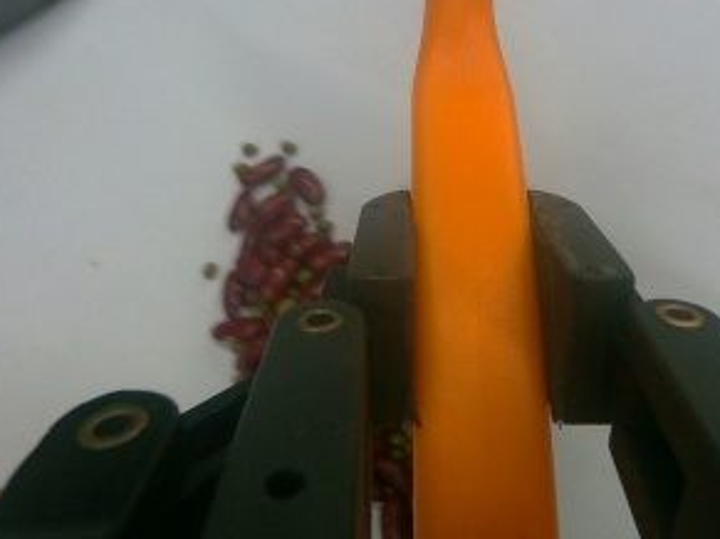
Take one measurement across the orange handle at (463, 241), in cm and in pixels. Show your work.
Real span ≈ 1.8 cm
Edges: (417, 242), (530, 241)
Span in pixels = √((530 − 417)² + (242 − 241)²) = 113 px
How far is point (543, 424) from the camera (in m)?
0.08
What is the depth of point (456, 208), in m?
0.08
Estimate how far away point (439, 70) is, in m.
0.09
